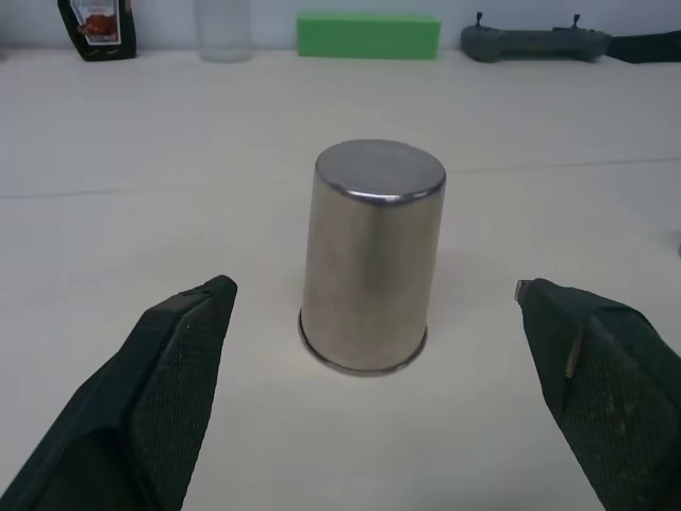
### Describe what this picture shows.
A shiny metal cylinder stands on a white surface between two dark gripper fingers, with a green block, a clear container, a black packet and a dark grey object behind it.

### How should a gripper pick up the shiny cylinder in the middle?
Close the two fingers gently around its smooth sides and lift it straight up so it doesn't slip.

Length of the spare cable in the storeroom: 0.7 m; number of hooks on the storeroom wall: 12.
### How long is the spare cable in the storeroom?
The spare cable is 0.7 m long.

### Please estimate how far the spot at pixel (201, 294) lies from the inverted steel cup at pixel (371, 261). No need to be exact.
approximately 4 in

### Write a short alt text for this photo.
Two dark gripper fingers on either side of a metal cylinder on a white table.

